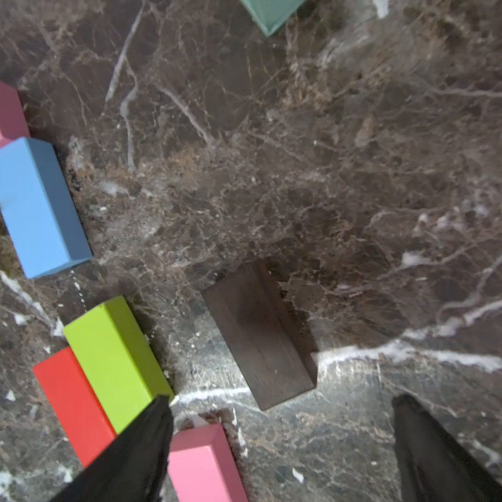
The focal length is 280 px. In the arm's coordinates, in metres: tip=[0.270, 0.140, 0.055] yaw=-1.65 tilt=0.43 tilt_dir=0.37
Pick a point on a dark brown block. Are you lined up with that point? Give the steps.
Dark brown block: pixel (257, 325)
Spot straight below the gripper: (296, 368)
Error right in the picture ≈ -0.017 m
Error up in the picture ≈ 0.018 m
Picture right, in the arm's axes = (cos(yaw), sin(yaw)) = (cos(-1.65), sin(-1.65)) = (-0.079, -0.997)
Picture up, in the arm's axes = (-sin(yaw), cos(yaw)) = (0.997, -0.079)
Move = error right * picture right + error up * picture up = -0.017 * (-0.079, -0.997) + 0.018 * (0.997, -0.079) = (0.019, 0.016) m
Goal = tip + move = (0.270, 0.140) + (0.019, 0.016) = (0.289, 0.156) m
Distance to move = sqrt(0.019^2 + 0.016^2) = 0.025 m
Lined up (within 0.02 m)? 0.025 >= 0.02, so no
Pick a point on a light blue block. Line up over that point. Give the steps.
Light blue block: pixel (23, 170)
Spot straight below the gripper: (296, 368)
Error right in the picture ≈ -0.133 m
Error up in the picture ≈ 0.084 m
Picture right, in the arm's axes = (cos(yaw), sin(yaw)) = (cos(-1.65), sin(-1.65)) = (-0.079, -0.997)
Picture up, in the arm's axes = (-sin(yaw), cos(yaw)) = (0.997, -0.079)
Move = error right * picture right + error up * picture up = -0.133 * (-0.079, -0.997) + 0.084 * (0.997, -0.079) = (0.094, 0.126) m
Goal = tip + move = (0.270, 0.140) + (0.094, 0.126) = (0.364, 0.266) m
Distance to move = sqrt(0.094^2 + 0.126^2) = 0.157 m
Lined up before moving (within 0.02 m)? 0.157 >= 0.02, so no
